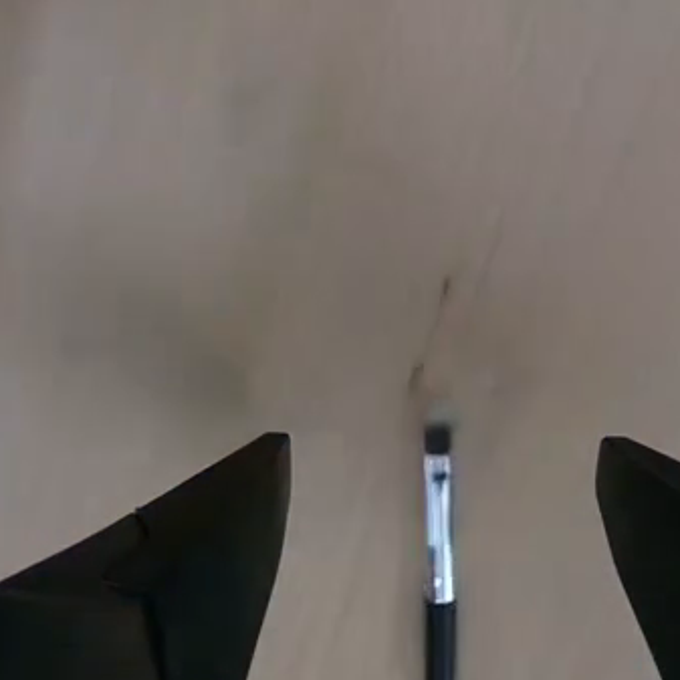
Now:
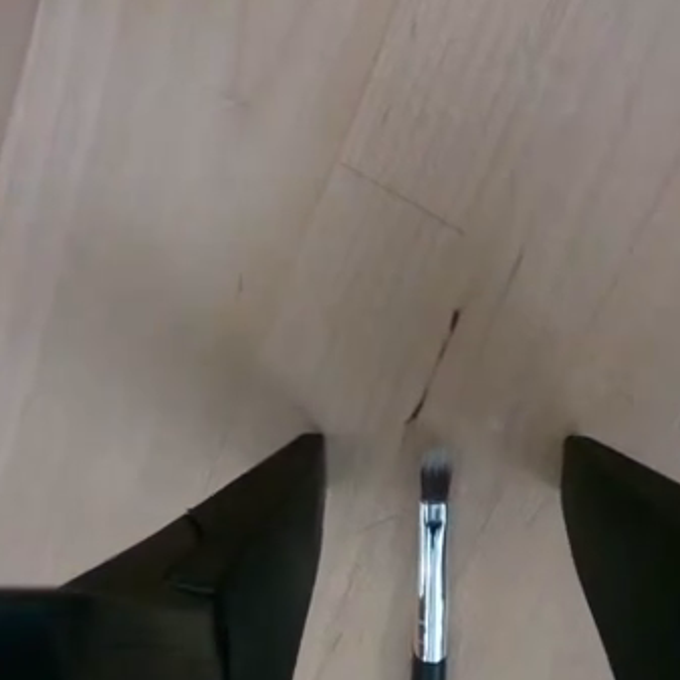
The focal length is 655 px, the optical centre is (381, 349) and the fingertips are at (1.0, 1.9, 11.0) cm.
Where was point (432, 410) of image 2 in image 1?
[432, 369]
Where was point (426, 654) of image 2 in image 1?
[438, 597]
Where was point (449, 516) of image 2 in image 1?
[453, 467]
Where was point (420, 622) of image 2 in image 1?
[430, 569]
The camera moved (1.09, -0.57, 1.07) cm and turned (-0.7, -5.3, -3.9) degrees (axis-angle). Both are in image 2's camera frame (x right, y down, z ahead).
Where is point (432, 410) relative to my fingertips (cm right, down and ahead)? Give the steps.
Match in image 1: (432, 369)
Lens distortion: small
Corrected for the turn = (432, 369) rotated by (0.7, 5.3, 3.9) degrees = (492, 367)
Disparity in x = 492 − 432 = 60 px
Pixels from centre = 492 − 381 = 111 px
Depth = (focal length × move right − pixels from centre × move ahead) / disparity = (655 × 1.09 − 111 × 1.07) / 60 = (713.95 − 118.77) / 60 = 595.18 / 60 = 9.9 cm
Right of the camera = (x − centre x) × depth / focal length = (432 − 381) × 9.9 / 655 = 0.8 cm
Down from the camera = (y − centre y) × depth / focal length = (410 − 349) × 9.9 / 655 = 0.9 cm
Offset = (right, down, depth) − fingertips = (0.8, 0.9, 9.9) − (1.0, 1.9, 11.0) = (-0.2, -1.0, -1.1) cm
Between the fingers? maybe
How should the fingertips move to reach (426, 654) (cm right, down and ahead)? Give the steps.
Match in image 1: (438, 597)
Lens distortion: small
Corrected for the turn = (438, 597) rotated by (0.7, 5.3, 3.9) degrees = (482, 596)
Disparity in y = 596 − 654 = -58 px
Pixels from centre = 596 − 349 = 247 px
Depth = (focal length × move down − pixels from centre × move ahead) / disparity = (655 × (-0.57) − 247 × 1.07) / (-58) = (-373.35 − 264.29) / (-58) = -637.64 / (-58) = 11.0 cm
Right of the camera = (x − centre x) × depth / focal length = (426 − 381) × 11.0 / 655 = 0.8 cm
Down from the camera = (y − centre y) × depth / focal length = (654 − 349) × 11.0 / 655 = 5.1 cm
Offset = (right, down, depth) − fingertips = (0.8, 5.1, 11.0) − (1.0, 1.9, 11.0) = (-0.2, 3.2, 0.0) cm
Between the fingers? no
